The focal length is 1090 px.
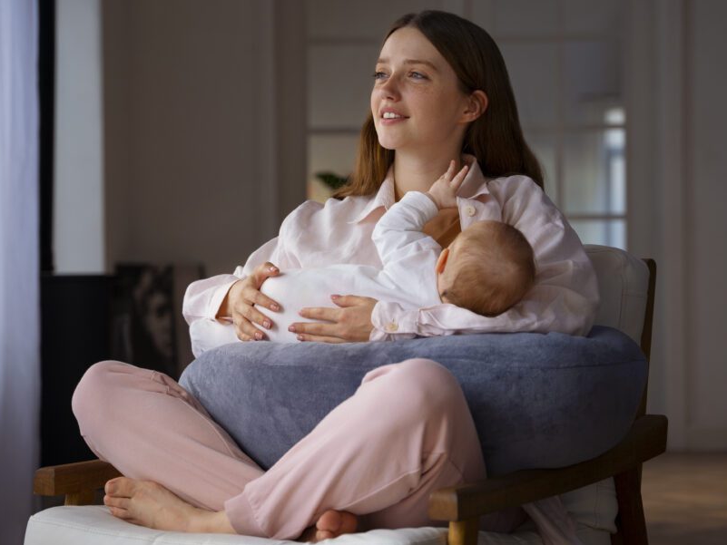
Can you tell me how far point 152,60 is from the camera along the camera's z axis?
5.31 m

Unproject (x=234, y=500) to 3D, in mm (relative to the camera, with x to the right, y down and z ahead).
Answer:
(-193, 341, 1620)

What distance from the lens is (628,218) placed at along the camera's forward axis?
5.58 m

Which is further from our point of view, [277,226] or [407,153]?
[277,226]

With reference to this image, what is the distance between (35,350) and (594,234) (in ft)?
10.6

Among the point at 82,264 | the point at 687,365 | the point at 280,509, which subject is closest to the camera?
the point at 280,509

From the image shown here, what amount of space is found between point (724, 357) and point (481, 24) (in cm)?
204

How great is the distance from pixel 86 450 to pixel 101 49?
189cm

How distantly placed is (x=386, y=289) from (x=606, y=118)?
401 centimetres

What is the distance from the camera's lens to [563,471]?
1652 millimetres

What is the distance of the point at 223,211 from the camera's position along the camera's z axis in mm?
5320

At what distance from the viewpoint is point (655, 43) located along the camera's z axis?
18.0ft

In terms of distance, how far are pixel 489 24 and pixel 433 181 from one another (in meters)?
3.44

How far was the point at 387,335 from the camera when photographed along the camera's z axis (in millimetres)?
1828

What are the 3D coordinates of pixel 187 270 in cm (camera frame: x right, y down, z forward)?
(-84, -1, 516)

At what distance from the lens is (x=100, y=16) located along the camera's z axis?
4580 millimetres

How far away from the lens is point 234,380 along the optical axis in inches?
72.3

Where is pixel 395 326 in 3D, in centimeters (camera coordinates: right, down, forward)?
(5, 9, 182)

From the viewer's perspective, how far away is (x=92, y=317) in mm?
3542

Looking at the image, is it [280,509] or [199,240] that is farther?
[199,240]

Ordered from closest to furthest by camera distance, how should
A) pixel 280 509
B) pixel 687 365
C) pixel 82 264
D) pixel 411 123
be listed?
pixel 280 509
pixel 411 123
pixel 82 264
pixel 687 365

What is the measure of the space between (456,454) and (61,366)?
2.28 metres
